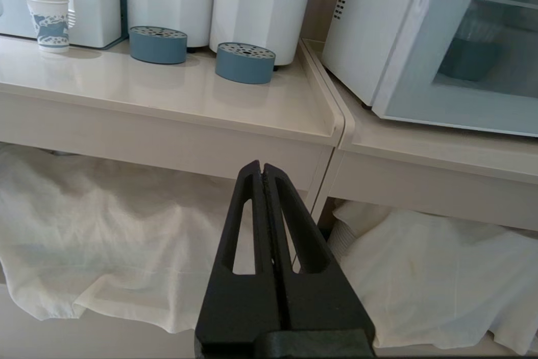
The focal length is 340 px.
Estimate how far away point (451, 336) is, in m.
0.795
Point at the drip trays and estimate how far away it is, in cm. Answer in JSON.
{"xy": [245, 63], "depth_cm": 62.8}
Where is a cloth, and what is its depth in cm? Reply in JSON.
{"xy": [100, 230], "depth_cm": 76.1}
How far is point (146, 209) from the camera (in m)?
0.750
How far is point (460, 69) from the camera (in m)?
0.699
